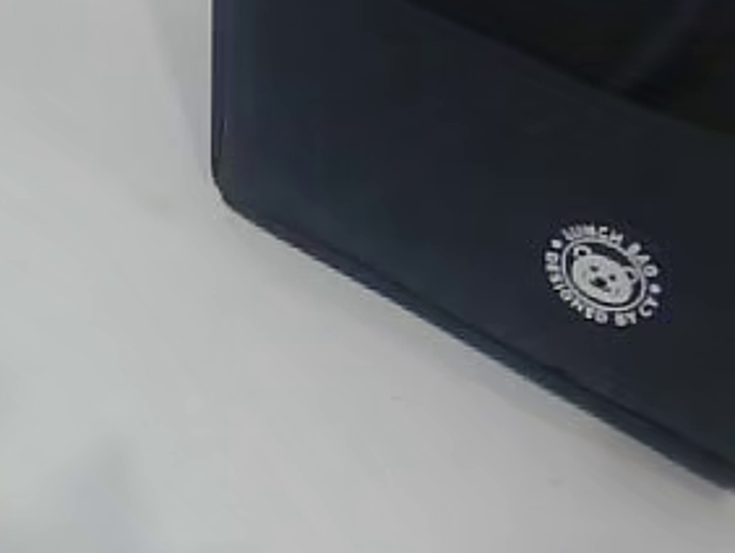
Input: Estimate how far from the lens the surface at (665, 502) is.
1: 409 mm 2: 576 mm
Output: 1
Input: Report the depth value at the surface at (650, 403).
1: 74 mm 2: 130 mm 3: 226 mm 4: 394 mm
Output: 4
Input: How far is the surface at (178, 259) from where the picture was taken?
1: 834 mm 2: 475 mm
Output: 2
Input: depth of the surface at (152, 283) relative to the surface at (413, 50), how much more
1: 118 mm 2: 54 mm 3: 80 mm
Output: 1
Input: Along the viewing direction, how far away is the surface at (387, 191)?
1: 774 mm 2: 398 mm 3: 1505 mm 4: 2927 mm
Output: 2
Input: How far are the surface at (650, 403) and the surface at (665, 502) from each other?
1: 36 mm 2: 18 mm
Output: 1
